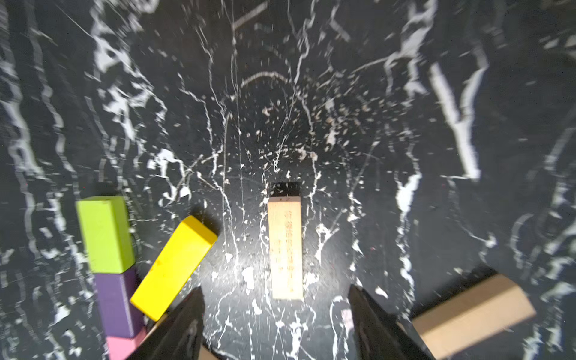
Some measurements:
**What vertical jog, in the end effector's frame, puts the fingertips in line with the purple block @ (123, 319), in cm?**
8.8 centimeters down

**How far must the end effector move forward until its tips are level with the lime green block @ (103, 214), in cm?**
6.6 centimeters

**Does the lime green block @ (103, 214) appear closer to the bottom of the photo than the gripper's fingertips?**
no

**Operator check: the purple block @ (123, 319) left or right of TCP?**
left

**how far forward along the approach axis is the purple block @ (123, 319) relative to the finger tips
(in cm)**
4.2 centimeters

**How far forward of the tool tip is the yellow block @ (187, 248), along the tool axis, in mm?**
54 millimeters

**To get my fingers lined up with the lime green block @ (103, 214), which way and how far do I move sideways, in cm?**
13.9 centimeters left

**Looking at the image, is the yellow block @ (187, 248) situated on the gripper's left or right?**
left

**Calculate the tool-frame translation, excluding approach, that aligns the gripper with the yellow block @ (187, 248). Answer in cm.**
7.2 centimeters left, 2.3 centimeters down

